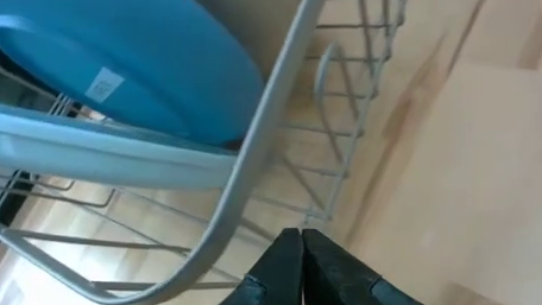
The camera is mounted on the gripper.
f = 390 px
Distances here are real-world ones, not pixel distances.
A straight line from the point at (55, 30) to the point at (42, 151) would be 5.3 cm long.
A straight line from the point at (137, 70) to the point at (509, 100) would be 19.7 cm long.
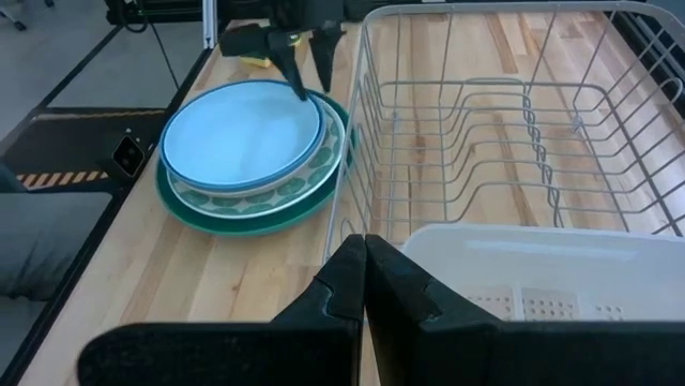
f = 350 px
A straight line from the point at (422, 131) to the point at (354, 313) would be 44.4 cm long.
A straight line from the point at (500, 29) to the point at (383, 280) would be 68.6 cm long.
